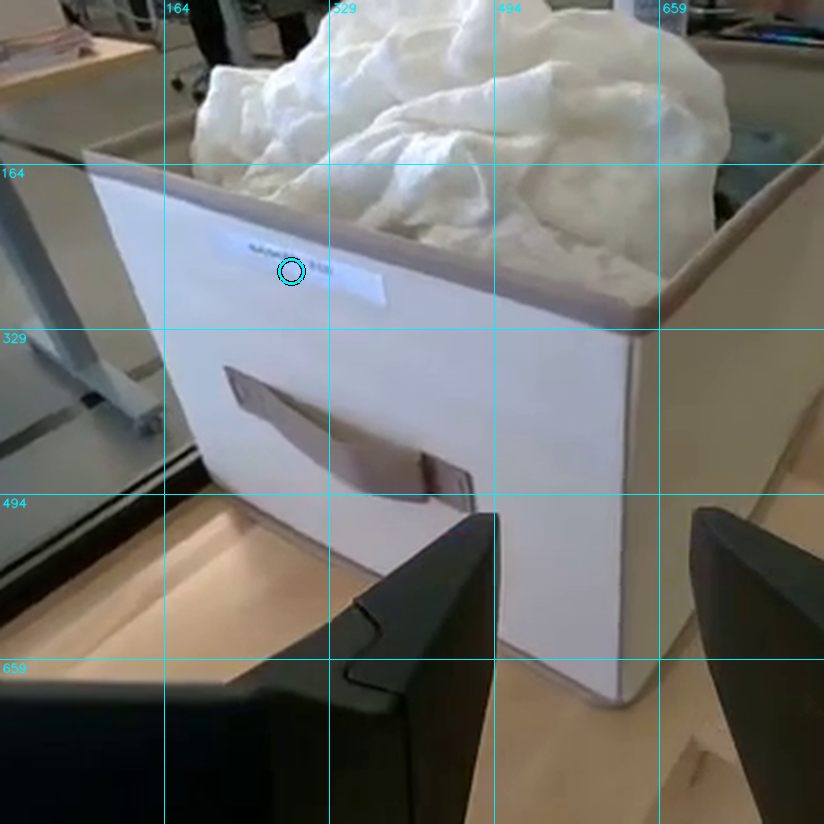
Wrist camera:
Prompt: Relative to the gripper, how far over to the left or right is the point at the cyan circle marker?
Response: Best guess: 0.102 m left.

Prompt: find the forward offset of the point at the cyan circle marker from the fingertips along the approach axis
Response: The point at the cyan circle marker: 0.199 m.

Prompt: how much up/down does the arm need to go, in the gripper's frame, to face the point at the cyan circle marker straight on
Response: Looks like 0.010 m up.

